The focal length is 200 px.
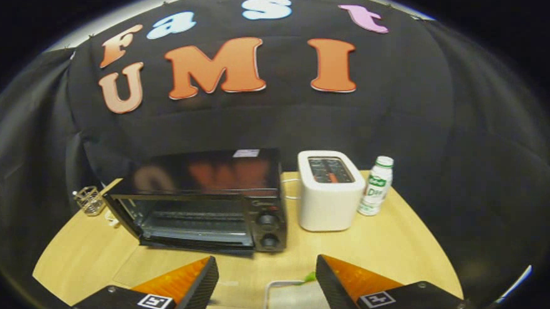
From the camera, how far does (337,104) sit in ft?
2.308

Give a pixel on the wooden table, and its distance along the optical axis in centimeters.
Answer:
(398, 250), 33.9 centimeters

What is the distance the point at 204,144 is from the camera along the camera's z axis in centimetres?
81.3

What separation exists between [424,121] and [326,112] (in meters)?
0.442

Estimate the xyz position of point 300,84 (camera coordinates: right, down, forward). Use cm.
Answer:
(8.9, -28.7, 67.9)

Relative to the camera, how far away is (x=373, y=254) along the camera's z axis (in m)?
0.339

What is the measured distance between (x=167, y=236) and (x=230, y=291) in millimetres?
213

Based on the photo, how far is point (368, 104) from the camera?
0.692m

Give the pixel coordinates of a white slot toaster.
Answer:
[328, 201]

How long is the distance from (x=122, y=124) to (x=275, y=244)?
3.067 ft

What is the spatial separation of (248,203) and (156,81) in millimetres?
732

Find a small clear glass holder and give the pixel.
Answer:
(90, 200)

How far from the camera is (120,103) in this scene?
721 mm

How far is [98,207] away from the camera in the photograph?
0.545m

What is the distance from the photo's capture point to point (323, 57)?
24.62 inches

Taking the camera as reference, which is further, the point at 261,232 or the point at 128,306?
the point at 261,232

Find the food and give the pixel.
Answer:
(299,306)

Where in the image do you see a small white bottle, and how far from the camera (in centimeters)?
(376, 186), 41.8 centimeters

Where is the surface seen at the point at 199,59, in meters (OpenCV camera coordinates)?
(-0.265, -0.415, 0.639)

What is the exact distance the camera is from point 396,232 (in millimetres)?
392

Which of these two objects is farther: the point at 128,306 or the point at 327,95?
the point at 327,95

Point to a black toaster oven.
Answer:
(211, 203)
